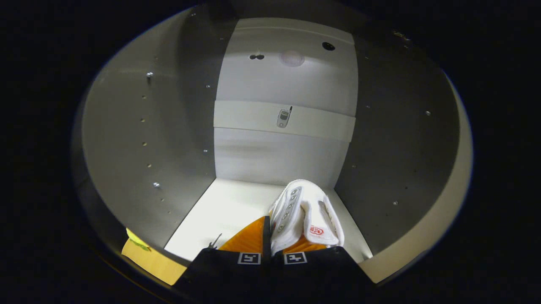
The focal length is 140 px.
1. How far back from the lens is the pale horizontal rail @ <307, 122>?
~11.7 inches
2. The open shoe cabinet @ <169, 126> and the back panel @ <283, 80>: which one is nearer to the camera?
The open shoe cabinet
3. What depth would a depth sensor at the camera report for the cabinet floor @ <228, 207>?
~10.2 inches
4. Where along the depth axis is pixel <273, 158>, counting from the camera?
~13.2 inches
